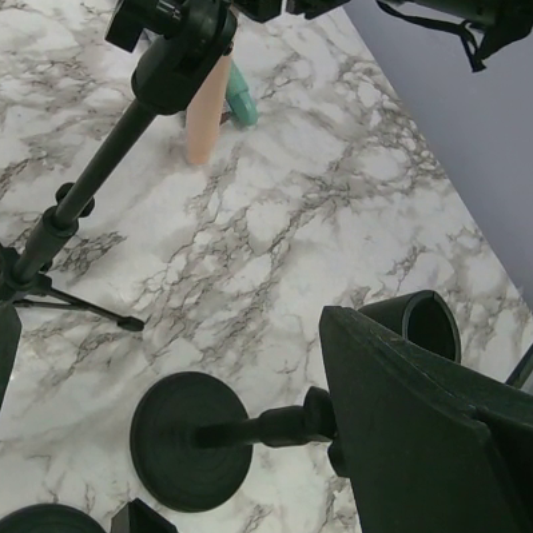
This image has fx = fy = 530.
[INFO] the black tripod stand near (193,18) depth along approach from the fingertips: 6.9 centimeters.
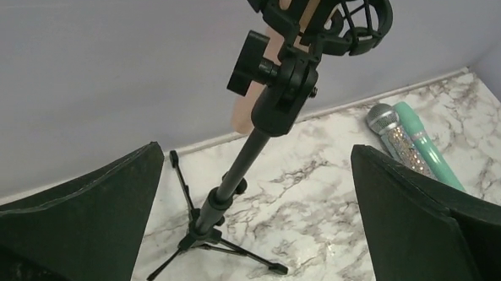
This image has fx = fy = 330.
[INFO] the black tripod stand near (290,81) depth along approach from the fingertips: 1.6 centimeters.
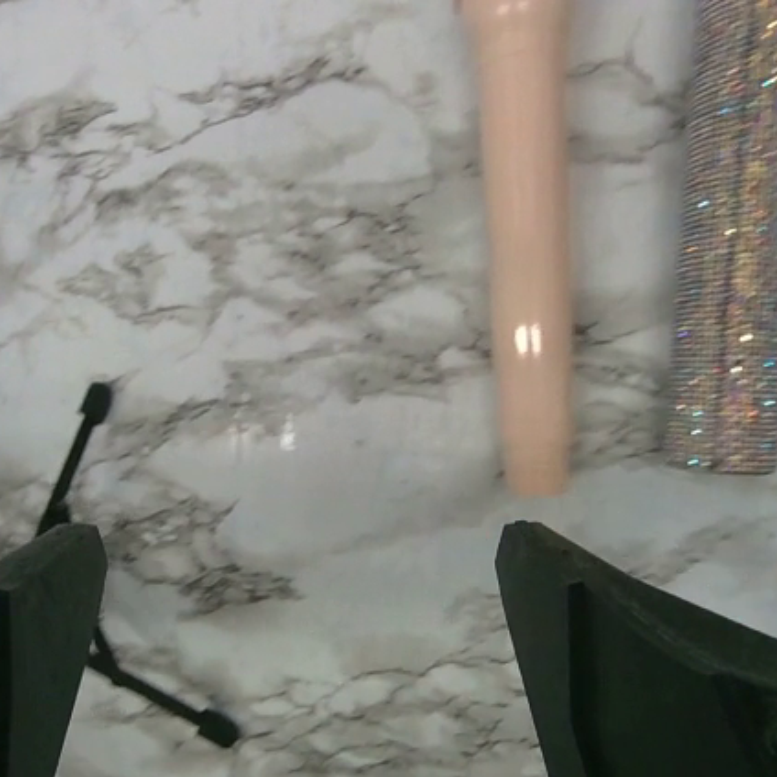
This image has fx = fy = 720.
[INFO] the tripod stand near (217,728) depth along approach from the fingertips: 4.7 centimeters.
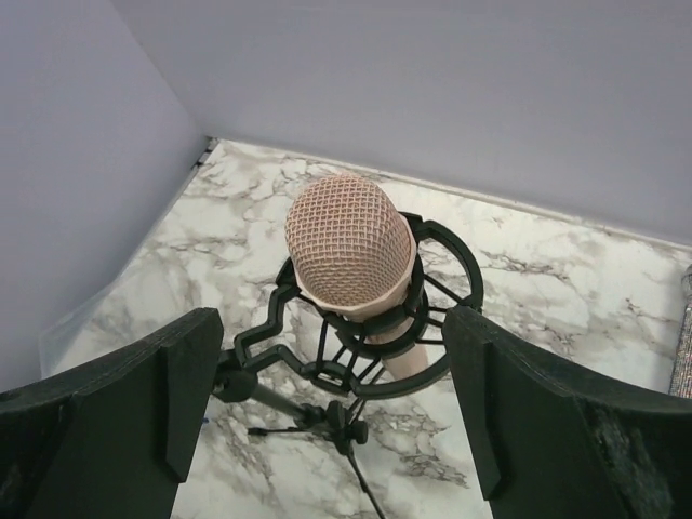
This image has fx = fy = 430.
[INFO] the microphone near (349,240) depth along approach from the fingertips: 1.7 centimeters.
